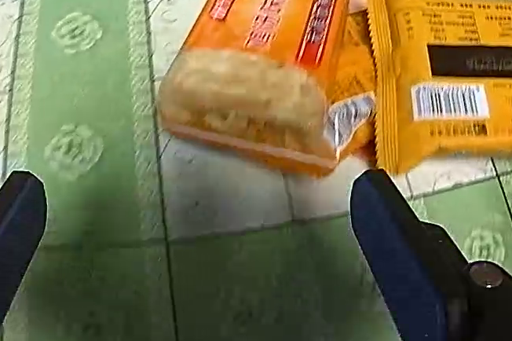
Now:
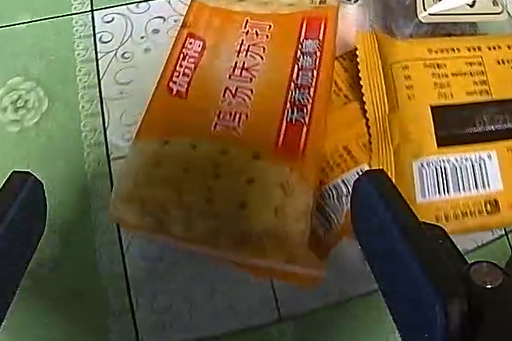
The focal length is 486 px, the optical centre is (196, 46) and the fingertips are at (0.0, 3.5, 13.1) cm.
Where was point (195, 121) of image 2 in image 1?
[230, 39]
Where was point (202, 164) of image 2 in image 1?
[235, 73]
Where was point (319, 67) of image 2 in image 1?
[334, 6]
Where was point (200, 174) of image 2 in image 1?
[232, 81]
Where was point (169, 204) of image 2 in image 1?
[205, 103]
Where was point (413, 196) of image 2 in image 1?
[411, 113]
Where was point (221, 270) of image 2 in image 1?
[244, 170]
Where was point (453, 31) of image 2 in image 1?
out of view
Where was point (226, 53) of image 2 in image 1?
out of view
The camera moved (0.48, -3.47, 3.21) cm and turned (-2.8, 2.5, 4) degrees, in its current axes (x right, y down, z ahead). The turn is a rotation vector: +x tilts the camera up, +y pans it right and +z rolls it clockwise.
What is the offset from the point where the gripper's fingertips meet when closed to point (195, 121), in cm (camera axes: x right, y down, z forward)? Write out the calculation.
Same point in image 1: (230, 39)
Lens distortion: small
Without the rotation = (230, 39) rotated by (2.8, -2.5, -4) degrees = (207, 14)
Parallax in y = 14 - 121 = -107 px
Pixels from centre = 14 - 46 = -32 px
Depth = (focal length * move down - pixels from centre * move ahead) / parallax = (486 * (-3.47) - (-32) * 3.21) / (-107) = (-1686.42 - (-102.72)) / (-107) = -1583.7 / (-107) = 14.8 cm
Right of the camera = (x - centre x) * depth / focal length = (195 - 196) * 14.8 / 486 = 0.0 cm
Down from the camera = (y - centre y) * depth / focal length = (121 - 46) * 14.8 / 486 = 2.3 cm
Offset = (right, down, depth) - fingertips = (0.0, 2.3, 14.8) - (0.0, 3.5, 13.1) = (0.0, -1.2, 1.7) cm
Between the fingers? no
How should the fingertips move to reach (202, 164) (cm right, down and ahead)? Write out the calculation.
Same point in image 1: (235, 73)
Lens distortion: small
Without the rotation = (235, 73) rotated by (2.8, -2.5, -4) degrees = (215, 47)
Parallax in y = 47 - 164 = -117 px
Pixels from centre = 47 - 46 = 1 px
Depth = (focal length * move down - pixels from centre * move ahead) / parallax = (486 * (-3.47) - 1 * 3.21) / (-117) = (-1686.42 - 3.21) / (-117) = -1689.63 / (-117) = 14.4 cm
Right of the camera = (x - centre x) * depth / focal length = (202 - 196) * 14.4 / 486 = 0.2 cm
Down from the camera = (y - centre y) * depth / focal length = (164 - 46) * 14.4 / 486 = 3.5 cm
Offset = (right, down, depth) - fingertips = (0.2, 3.5, 14.4) - (0.0, 3.5, 13.1) = (0.2, 0.0, 1.3) cm
Between the fingers? maybe
